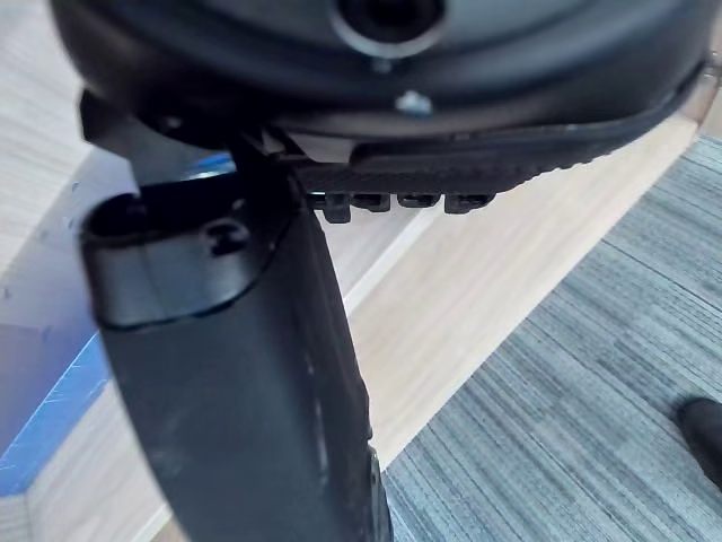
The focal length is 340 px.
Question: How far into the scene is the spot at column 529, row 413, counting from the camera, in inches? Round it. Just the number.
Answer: 21

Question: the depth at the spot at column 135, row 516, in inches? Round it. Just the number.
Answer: 9

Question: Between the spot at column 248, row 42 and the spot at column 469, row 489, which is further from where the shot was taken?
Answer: spot at column 469, row 489

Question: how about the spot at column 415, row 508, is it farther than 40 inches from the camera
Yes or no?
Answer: No.

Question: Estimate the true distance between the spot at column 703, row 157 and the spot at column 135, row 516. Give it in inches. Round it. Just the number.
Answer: 33

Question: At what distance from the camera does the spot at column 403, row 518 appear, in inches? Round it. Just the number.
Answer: 23

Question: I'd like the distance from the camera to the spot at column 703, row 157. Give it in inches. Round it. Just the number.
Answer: 21

